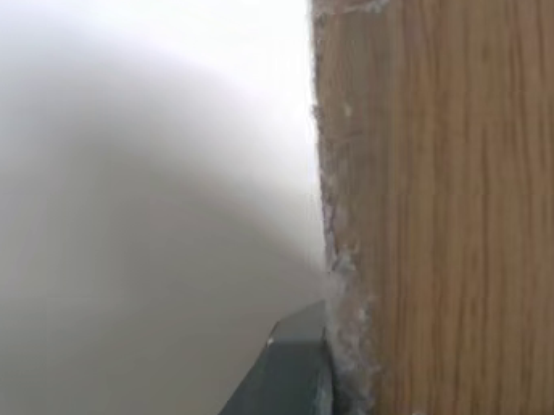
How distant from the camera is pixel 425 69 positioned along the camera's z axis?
0.191 feet

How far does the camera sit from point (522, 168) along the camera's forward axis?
0.06m

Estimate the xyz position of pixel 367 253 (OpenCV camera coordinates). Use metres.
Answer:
(0.009, 0.004, 0.061)

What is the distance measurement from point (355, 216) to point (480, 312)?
15mm

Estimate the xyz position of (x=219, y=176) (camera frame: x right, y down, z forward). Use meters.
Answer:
(-0.014, -0.007, 0.162)

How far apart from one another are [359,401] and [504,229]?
2.3 centimetres

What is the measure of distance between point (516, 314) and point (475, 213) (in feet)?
0.04

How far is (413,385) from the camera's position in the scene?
0.06 m

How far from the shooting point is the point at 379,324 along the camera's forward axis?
0.06 meters

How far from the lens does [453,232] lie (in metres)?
0.06

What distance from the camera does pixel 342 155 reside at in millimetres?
62

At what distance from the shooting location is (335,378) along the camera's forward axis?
0.07 meters

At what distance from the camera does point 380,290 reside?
0.06 meters

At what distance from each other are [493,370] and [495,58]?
29 millimetres

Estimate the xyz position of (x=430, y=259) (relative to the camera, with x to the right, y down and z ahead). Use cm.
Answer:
(1.4, 0.5, 5.8)

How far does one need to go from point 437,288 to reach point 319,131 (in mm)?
20

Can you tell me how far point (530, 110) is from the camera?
0.06m
